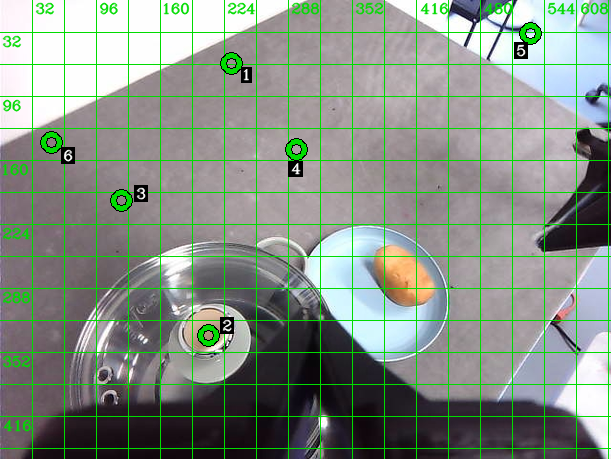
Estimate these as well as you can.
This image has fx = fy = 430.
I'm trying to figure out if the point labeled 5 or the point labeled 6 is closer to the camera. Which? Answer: That's the point labeled 6.
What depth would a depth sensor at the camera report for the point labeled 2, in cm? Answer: It's 36.7 centimetres away.
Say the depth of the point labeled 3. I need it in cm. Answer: It's 66.1 centimetres away.
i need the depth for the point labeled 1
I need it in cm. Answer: 86.8 centimetres or so.
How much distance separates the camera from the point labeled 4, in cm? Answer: I'd say 75.4 centimetres.
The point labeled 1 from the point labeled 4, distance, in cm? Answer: 26.1 centimetres or so.
